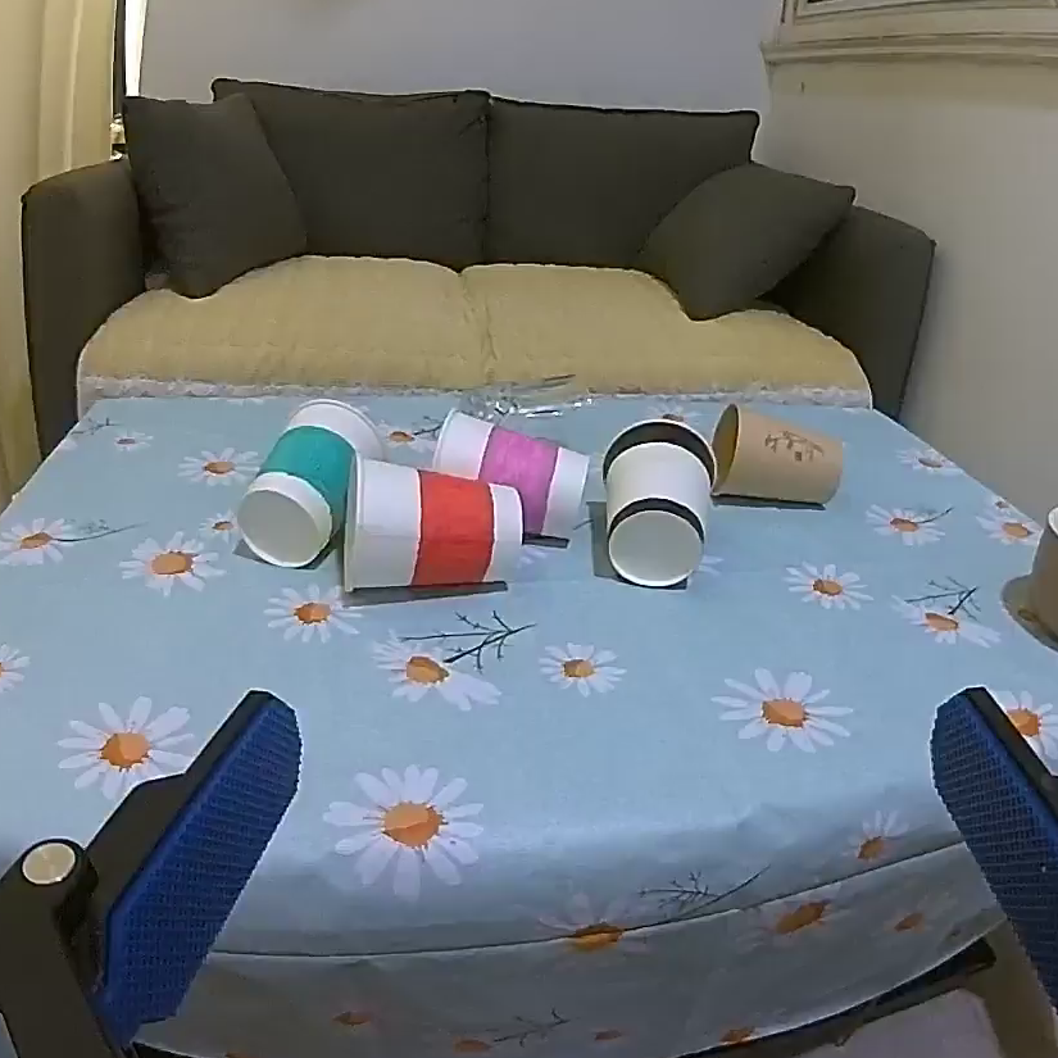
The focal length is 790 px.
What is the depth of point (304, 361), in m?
0.946
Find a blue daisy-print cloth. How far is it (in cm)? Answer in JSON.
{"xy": [590, 749], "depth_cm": 33.0}
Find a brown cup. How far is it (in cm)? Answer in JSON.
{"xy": [777, 453], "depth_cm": 55.4}
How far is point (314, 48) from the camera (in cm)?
136.1
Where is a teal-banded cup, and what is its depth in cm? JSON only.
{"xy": [294, 484], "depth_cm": 40.9}
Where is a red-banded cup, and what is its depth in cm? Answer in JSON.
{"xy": [430, 526], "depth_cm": 39.6}
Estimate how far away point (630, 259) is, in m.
1.477
